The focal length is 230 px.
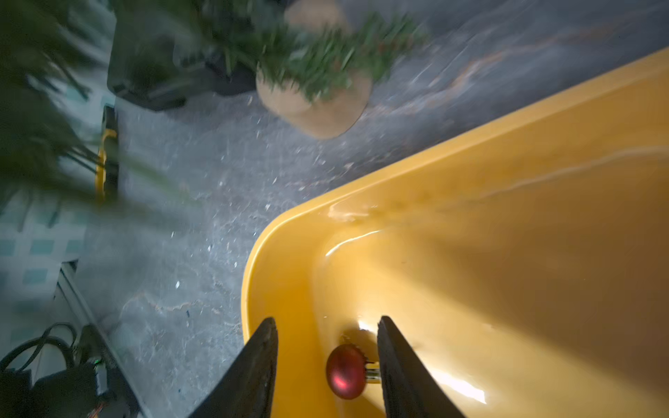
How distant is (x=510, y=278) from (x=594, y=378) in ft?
0.161

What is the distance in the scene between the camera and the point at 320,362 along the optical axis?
6.80 inches

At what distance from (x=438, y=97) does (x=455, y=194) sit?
63mm

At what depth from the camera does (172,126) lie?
12.76 inches

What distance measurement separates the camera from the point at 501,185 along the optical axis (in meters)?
0.133

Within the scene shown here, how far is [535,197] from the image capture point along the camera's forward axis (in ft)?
0.417

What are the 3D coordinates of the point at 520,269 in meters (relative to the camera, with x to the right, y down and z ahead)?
(0.104, 0.034, 0.127)

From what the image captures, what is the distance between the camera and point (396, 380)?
7.3 centimetres

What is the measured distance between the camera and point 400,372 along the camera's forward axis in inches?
2.69

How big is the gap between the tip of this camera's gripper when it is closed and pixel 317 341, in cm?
9.6

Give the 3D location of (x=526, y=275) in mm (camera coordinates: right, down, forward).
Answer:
(106, 37, 126)

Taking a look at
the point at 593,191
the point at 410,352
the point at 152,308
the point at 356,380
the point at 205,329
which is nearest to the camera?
the point at 410,352

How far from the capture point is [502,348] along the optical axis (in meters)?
0.128

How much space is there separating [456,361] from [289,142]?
0.643ft

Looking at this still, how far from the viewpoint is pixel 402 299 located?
0.156 m

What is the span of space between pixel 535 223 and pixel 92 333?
0.593m

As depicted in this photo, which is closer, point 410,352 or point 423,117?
point 410,352

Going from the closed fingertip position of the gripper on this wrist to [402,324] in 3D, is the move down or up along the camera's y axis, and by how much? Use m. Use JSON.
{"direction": "down", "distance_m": 0.025}

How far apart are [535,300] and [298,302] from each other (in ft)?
0.476

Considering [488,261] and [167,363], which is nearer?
[488,261]

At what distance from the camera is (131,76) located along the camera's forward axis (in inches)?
10.52

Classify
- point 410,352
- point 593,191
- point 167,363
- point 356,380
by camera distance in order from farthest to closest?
point 167,363, point 356,380, point 593,191, point 410,352

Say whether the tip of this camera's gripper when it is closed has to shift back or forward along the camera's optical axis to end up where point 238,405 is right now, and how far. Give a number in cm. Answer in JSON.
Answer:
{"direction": "back", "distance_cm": 3.7}

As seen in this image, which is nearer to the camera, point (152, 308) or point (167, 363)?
point (167, 363)

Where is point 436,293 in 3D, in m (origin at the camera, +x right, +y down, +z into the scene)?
(0.067, 0.053, 0.146)

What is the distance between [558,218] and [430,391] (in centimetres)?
11.8

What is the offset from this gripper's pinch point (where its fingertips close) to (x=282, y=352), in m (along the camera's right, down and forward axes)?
(-0.032, 0.042, 0.060)
